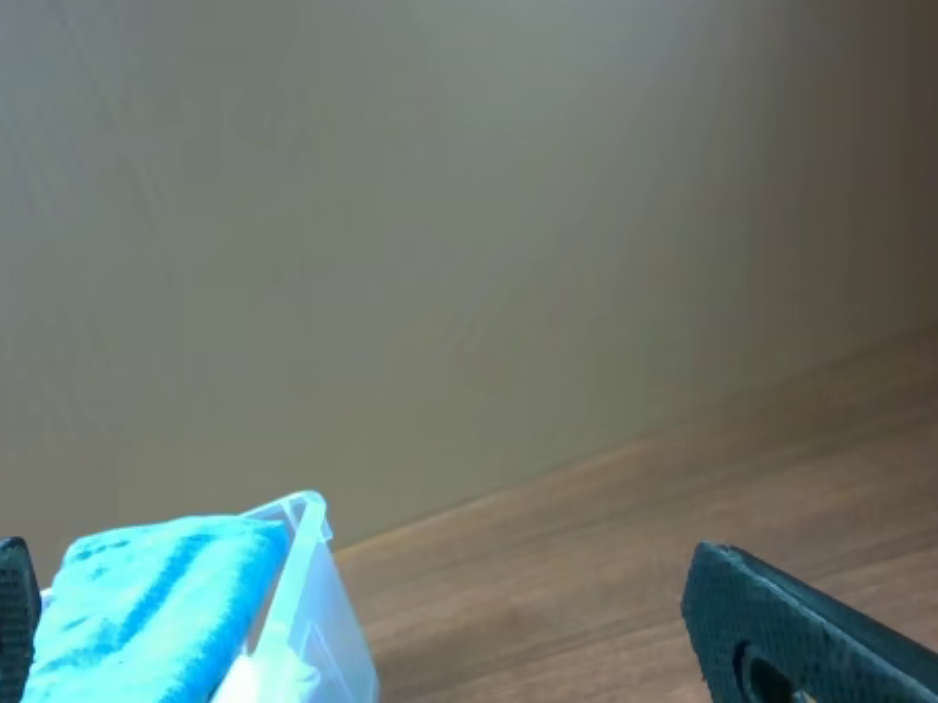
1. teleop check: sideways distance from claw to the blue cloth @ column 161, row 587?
5.3 inches to the left
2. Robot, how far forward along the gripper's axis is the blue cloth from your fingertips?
Approx. 9.2 inches
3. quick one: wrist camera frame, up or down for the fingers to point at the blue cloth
Down
